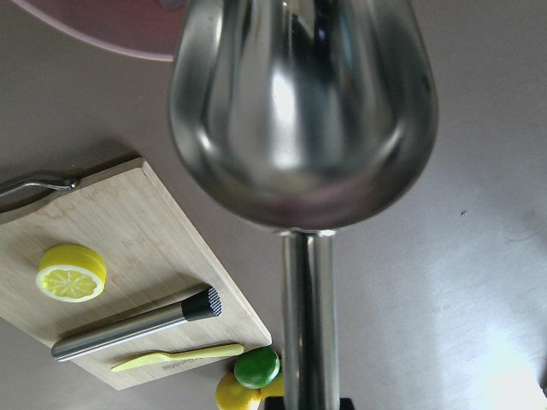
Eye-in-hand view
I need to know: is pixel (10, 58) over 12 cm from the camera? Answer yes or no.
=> Yes
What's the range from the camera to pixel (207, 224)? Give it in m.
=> 0.396 m
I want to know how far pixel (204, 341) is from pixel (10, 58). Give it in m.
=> 0.377 m
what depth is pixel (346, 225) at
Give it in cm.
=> 10.8 cm
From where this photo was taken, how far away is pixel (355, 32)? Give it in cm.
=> 9.6 cm
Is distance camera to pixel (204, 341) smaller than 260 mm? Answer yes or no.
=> No
